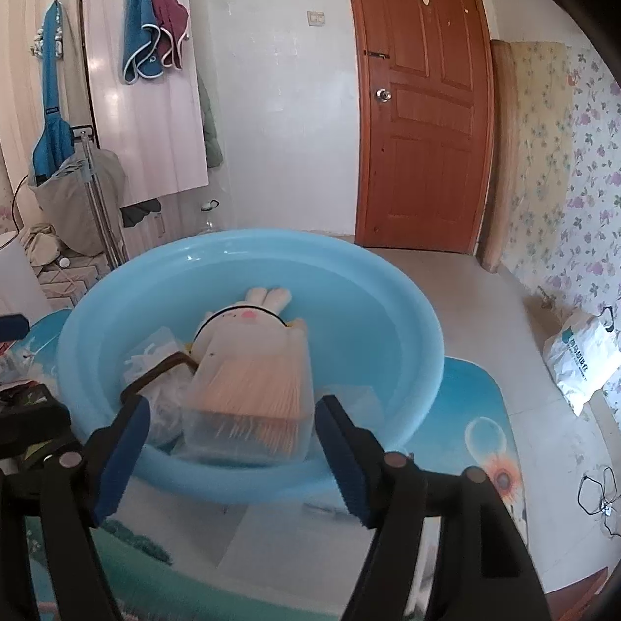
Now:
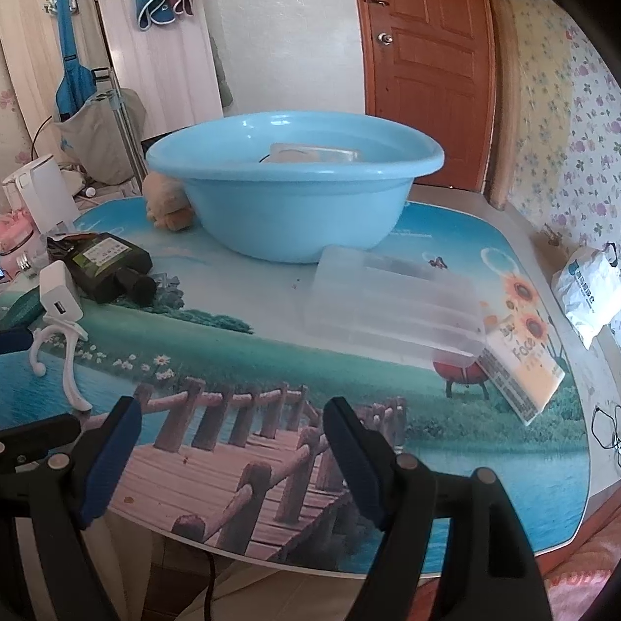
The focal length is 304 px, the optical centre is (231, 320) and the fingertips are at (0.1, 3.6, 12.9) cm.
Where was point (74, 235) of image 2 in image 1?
[12, 387]
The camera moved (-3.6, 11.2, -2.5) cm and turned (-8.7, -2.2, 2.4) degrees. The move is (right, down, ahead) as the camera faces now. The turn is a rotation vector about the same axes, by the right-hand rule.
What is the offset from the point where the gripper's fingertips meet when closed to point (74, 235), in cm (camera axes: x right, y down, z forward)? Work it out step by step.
Same point in image 1: (12, 387)
Lens distortion: too large to triangulate
Depth by eye ~ 24.3 cm
Right of the camera ~ -14.3 cm
Down from the camera ~ -7.7 cm
From the fingertips = (right, down, depth) - fingertips = (-14.3, -7.7, 24.3) - (0.1, 3.6, 12.9) = (-14.4, -11.3, 11.4) cm
Between the fingers? no
